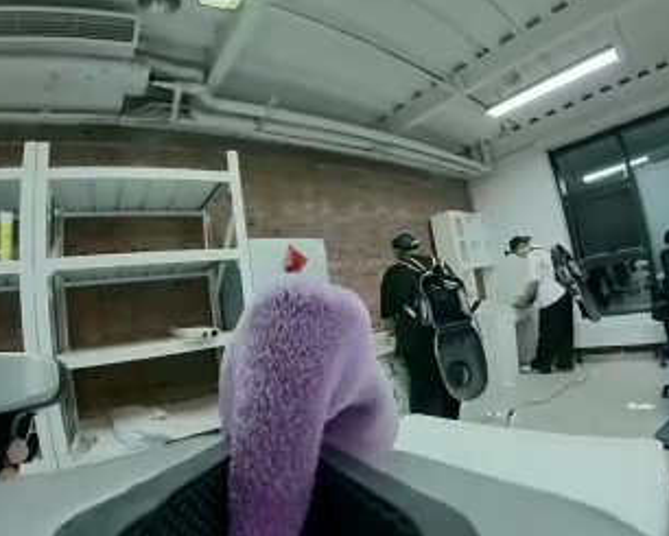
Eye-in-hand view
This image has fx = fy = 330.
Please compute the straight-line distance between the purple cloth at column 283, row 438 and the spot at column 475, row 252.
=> It's about 402.9 centimetres.
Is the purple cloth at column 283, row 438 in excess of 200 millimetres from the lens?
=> No
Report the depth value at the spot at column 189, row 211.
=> Its depth is about 212.4 centimetres.
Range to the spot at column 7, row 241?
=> About 100.6 centimetres.
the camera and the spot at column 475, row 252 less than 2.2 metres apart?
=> No
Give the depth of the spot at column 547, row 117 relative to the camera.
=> The depth is 366.5 centimetres.
